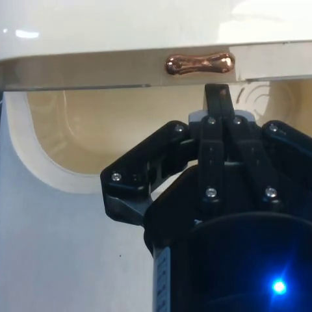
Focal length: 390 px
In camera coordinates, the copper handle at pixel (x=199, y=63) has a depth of 10 inches.
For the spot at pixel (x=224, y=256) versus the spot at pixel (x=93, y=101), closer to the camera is the spot at pixel (x=224, y=256).
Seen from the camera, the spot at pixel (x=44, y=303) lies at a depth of 22 inches.
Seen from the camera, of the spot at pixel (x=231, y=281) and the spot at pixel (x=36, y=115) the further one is the spot at pixel (x=36, y=115).
